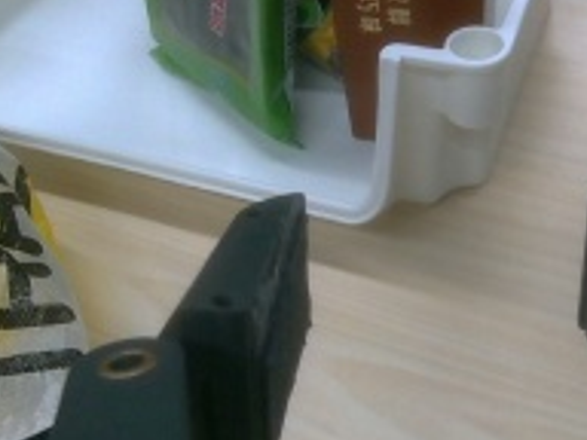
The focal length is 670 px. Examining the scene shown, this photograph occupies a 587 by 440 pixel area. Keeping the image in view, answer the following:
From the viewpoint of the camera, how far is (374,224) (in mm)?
252

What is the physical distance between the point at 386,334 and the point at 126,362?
0.519 ft

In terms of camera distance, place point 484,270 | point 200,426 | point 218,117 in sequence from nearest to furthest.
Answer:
point 200,426 → point 484,270 → point 218,117

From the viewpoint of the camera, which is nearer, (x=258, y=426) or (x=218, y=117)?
(x=258, y=426)

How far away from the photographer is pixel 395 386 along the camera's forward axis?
209 mm

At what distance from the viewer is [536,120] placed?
270 mm

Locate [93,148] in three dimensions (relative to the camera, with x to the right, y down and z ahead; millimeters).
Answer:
(-75, -28, 268)

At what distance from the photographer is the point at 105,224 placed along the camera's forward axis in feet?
0.913

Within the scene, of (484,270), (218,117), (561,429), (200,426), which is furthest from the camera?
(218,117)

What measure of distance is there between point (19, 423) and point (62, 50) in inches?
9.29

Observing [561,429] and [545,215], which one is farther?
[545,215]

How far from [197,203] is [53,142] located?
0.060 m

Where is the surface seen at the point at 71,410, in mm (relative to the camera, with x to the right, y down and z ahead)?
(-20, 18, 66)

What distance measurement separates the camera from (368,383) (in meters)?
0.212

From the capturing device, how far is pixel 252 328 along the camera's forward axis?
0.074 meters

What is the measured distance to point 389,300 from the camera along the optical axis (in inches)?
9.03

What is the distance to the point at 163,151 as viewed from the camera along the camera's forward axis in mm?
297

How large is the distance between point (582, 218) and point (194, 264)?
0.478 ft

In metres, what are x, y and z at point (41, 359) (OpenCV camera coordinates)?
(-0.065, 0.036, 0.185)

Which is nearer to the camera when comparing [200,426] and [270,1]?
[200,426]

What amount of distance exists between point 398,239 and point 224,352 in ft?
0.582

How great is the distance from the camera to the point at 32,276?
7.83 inches

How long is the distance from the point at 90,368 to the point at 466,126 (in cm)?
15.2
